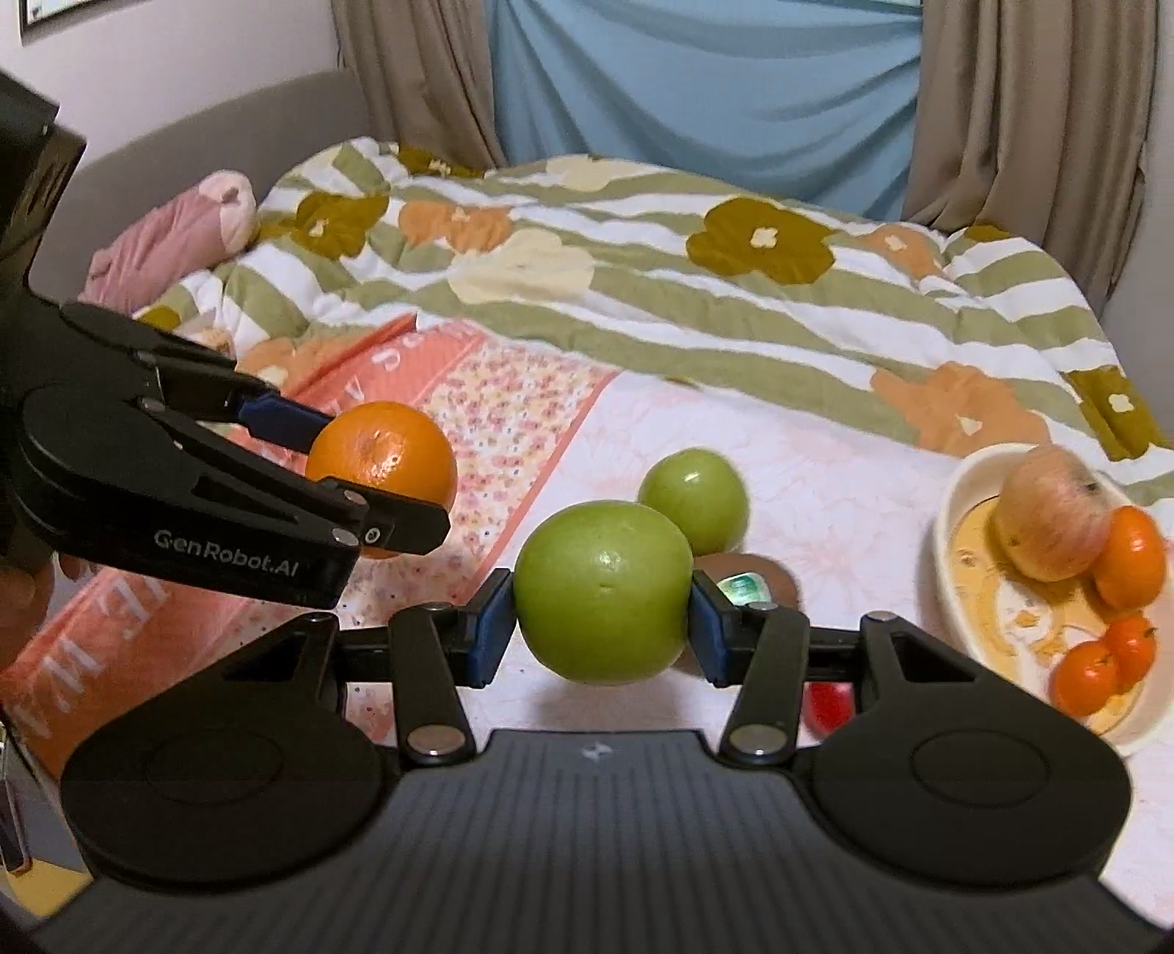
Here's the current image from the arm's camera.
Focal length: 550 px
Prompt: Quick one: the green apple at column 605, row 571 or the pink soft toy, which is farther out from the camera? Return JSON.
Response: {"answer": "pink soft toy"}

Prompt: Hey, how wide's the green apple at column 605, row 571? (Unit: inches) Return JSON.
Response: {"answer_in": 1.6}

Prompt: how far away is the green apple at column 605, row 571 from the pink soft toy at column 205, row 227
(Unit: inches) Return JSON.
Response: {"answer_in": 39.5}

